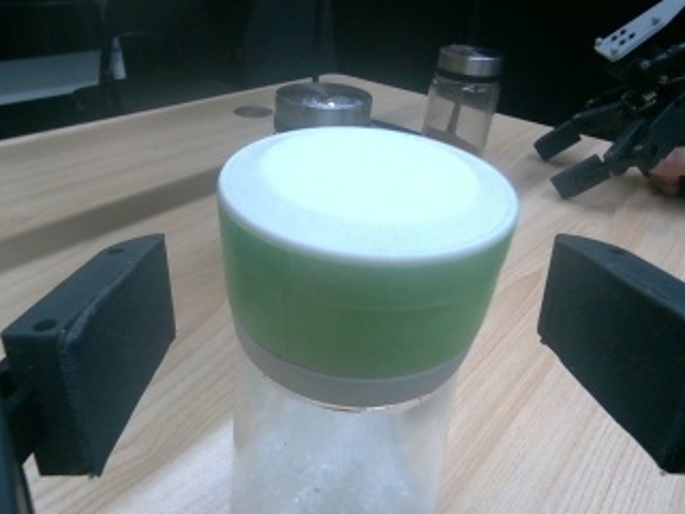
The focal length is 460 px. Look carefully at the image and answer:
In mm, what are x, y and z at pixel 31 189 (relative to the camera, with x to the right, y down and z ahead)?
(-245, -53, 351)

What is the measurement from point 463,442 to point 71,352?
182mm

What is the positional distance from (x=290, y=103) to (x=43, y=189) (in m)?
0.262

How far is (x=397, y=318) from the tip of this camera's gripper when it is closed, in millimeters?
40

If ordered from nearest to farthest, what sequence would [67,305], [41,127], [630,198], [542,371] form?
1. [67,305]
2. [542,371]
3. [630,198]
4. [41,127]

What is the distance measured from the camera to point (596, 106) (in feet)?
1.545

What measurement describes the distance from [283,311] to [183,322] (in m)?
0.187

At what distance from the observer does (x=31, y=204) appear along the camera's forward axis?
331 millimetres

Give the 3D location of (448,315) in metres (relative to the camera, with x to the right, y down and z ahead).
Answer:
(0.017, 0.010, 0.077)

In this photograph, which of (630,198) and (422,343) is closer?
(422,343)

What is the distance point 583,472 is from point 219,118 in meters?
0.474

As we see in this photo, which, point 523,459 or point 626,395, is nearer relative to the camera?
point 626,395

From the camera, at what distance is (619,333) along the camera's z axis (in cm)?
8.3

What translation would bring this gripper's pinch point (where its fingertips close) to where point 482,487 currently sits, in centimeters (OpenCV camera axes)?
(5.2, 8.7, 7.7)

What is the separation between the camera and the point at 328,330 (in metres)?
0.075

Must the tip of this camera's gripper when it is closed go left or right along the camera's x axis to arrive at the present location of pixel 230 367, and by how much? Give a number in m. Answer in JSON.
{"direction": "left", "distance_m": 0.060}

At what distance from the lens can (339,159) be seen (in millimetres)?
89

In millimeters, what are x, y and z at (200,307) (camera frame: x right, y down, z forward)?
(-80, 28, 255)

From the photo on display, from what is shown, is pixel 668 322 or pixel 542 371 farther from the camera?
pixel 542 371

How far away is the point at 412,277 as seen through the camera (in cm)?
6.9

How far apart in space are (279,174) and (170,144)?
0.408m

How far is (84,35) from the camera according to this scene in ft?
6.276

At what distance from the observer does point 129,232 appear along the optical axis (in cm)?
31.2

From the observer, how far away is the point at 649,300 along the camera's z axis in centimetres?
7.7

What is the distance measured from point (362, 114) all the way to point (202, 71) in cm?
153.4

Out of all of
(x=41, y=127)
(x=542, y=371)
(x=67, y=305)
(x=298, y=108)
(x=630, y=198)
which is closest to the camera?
(x=67, y=305)

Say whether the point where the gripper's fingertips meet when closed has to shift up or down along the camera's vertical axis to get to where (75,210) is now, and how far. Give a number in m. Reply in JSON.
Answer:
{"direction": "up", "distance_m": 0.040}
